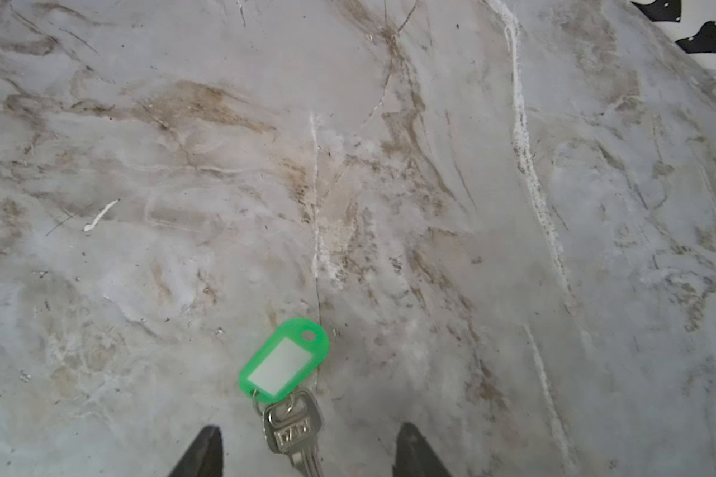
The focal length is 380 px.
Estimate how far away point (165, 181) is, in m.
0.18
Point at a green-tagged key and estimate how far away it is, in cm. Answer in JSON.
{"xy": [293, 351], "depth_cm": 14.9}
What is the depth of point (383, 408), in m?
0.18
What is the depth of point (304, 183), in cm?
19.9
